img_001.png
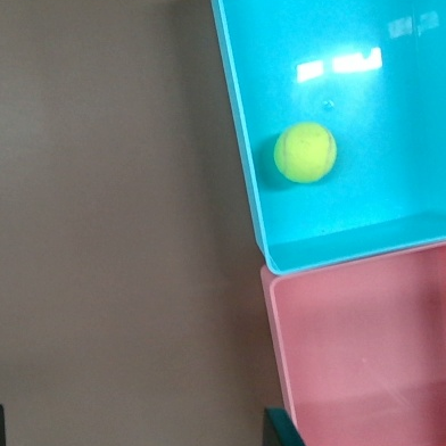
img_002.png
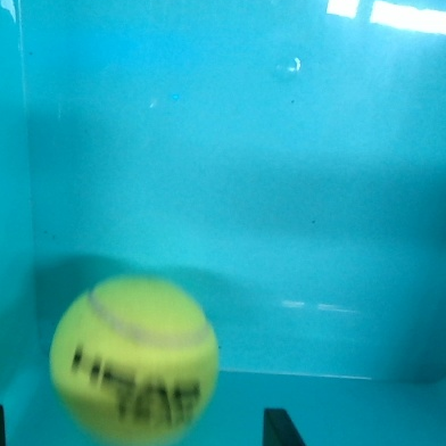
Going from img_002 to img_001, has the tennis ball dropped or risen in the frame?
risen
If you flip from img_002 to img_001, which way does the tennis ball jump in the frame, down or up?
up
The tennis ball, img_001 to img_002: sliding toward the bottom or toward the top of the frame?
toward the bottom
